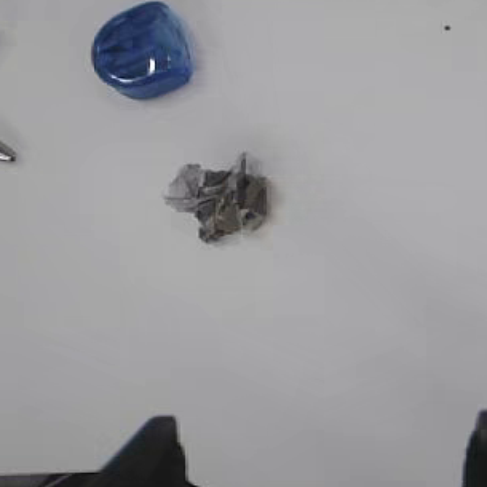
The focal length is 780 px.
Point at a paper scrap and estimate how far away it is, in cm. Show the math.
Location: (219, 200)
Endpoints: (178, 211), (268, 182)
Apparent span = sqrt((268 - 178)**2 + (211 - 182)**2) = 95 px
Actual span ~ 4.0 cm
Distance from the camera = focal length * actual span / apparent span = 780 * 4.0 / 95 = 32.8 cm
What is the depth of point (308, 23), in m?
0.349
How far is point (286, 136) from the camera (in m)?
0.347
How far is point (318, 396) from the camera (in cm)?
33.6
